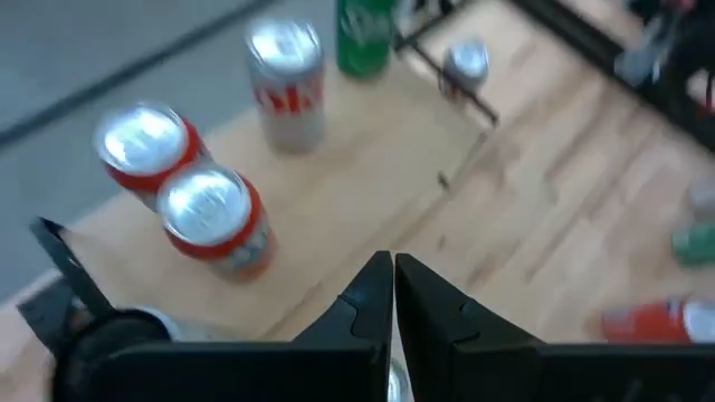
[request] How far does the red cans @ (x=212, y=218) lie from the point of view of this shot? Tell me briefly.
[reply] From where the picture was taken, the red cans @ (x=212, y=218) is about 226 millimeters away.
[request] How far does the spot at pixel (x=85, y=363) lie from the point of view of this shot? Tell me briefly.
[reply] From where the picture was taken, the spot at pixel (x=85, y=363) is about 159 millimeters away.
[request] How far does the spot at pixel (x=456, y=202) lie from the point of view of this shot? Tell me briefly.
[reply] From where the picture was taken, the spot at pixel (x=456, y=202) is about 548 millimeters away.
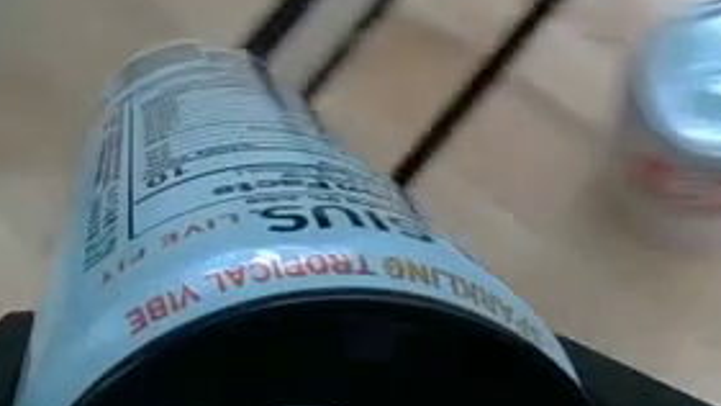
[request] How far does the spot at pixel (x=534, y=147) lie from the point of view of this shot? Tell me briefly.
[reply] From where the picture was taken, the spot at pixel (x=534, y=147) is about 407 millimeters away.
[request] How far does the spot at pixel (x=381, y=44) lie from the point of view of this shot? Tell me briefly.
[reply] From where the picture was taken, the spot at pixel (x=381, y=44) is about 437 millimeters away.
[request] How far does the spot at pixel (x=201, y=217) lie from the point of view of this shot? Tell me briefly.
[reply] From where the picture was taken, the spot at pixel (x=201, y=217) is about 74 millimeters away.
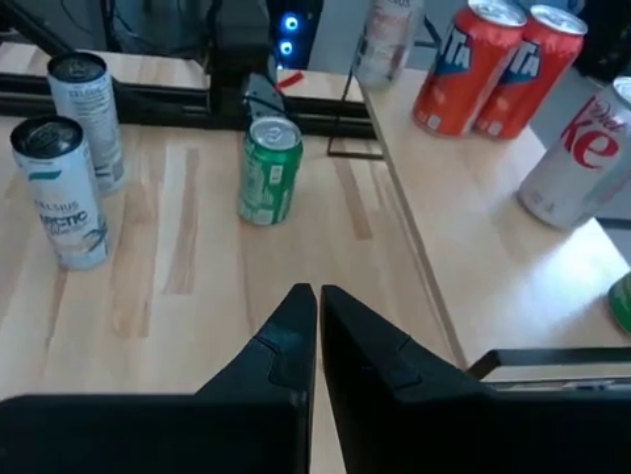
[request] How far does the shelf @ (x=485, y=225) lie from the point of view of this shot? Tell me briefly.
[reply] From where the picture was taken, the shelf @ (x=485, y=225) is about 388 millimeters away.
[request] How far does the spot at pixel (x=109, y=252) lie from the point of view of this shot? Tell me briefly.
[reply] From where the picture was taken, the spot at pixel (x=109, y=252) is about 453 millimeters away.
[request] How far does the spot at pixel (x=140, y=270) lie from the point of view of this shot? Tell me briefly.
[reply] From where the picture was taken, the spot at pixel (x=140, y=270) is about 447 millimeters away.
